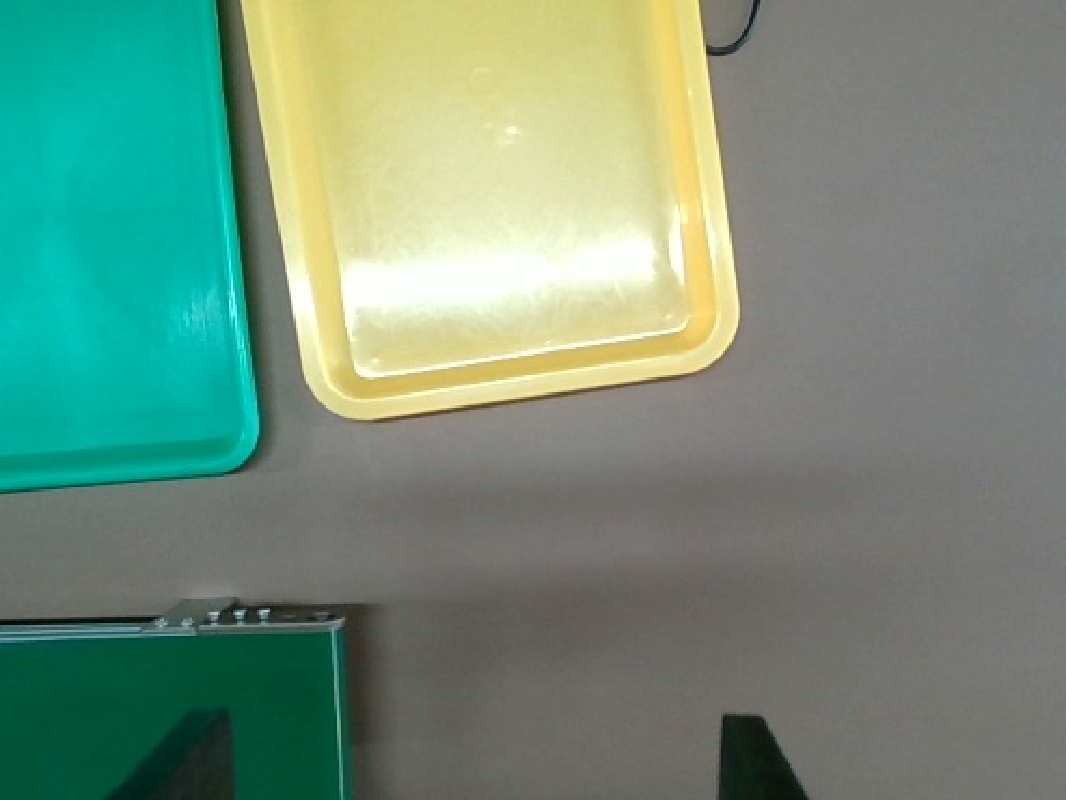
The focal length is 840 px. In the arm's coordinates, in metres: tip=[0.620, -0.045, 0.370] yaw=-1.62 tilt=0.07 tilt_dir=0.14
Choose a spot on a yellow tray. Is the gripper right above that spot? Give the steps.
Yellow tray: at (482, 83)
Where the gripper would land: (524, 498)
Gap right in the image ≈ -0.024 m
Gap up in the image ≈ 0.259 m
Image right, in the arm's axes = (cos(yaw), sin(yaw)) = (cos(-1.62), sin(-1.62)) = (-0.049, -0.999)
Image up, in the arm's axes = (-sin(yaw), cos(yaw)) = (0.999, -0.049)
Move = gap right * image right + gap up * image up = -0.024 * (-0.049, -0.999) + 0.259 * (0.999, -0.049) = (0.260, 0.011) m
New position = tip + move = (0.620, -0.045) + (0.260, 0.011) = (0.880, -0.034) m
Distance to move = sqrt(0.260^2 + 0.011^2) = 0.260 m
Lined up (within 0.02 m)? 0.260 >= 0.02, so no
